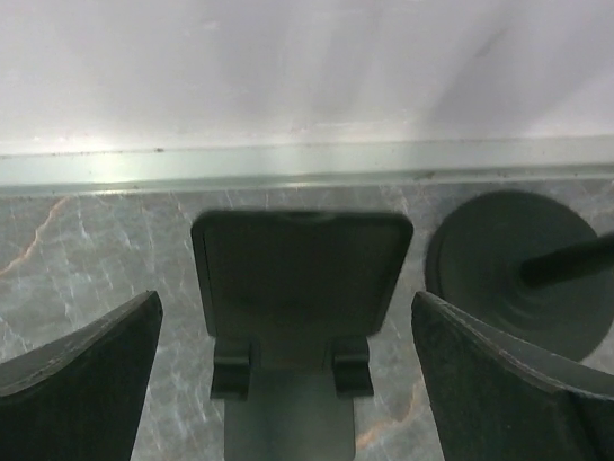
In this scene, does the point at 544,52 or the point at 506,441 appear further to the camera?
the point at 544,52

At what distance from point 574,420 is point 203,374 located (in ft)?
0.694

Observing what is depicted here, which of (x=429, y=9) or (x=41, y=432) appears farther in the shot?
(x=429, y=9)

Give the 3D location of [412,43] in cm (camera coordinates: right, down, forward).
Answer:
(5.2, -9.3, 22.2)

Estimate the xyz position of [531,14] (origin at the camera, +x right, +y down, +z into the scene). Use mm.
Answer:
(104, -100, 209)

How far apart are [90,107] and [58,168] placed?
53 mm

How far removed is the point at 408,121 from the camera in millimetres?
291

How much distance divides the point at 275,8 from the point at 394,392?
0.208 metres

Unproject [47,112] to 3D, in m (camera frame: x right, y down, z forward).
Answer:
(-0.150, -0.068, 0.249)

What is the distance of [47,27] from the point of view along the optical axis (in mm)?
192

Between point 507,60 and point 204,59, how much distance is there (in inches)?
6.28

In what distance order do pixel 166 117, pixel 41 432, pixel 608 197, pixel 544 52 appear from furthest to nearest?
1. pixel 608 197
2. pixel 166 117
3. pixel 544 52
4. pixel 41 432

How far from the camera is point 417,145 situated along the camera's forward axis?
0.310 meters

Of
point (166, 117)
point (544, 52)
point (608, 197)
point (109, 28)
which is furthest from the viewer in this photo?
point (608, 197)

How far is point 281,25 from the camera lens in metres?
0.203

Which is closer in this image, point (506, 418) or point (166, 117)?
point (506, 418)

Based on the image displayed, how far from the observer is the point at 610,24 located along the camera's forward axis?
0.721ft

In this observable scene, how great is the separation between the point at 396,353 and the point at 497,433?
17.2 centimetres

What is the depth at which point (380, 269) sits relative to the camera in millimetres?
148

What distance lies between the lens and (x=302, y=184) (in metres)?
0.285

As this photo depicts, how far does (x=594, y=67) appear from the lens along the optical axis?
0.251 metres

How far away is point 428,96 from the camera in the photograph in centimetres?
26.6

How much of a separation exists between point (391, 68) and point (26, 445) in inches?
8.94
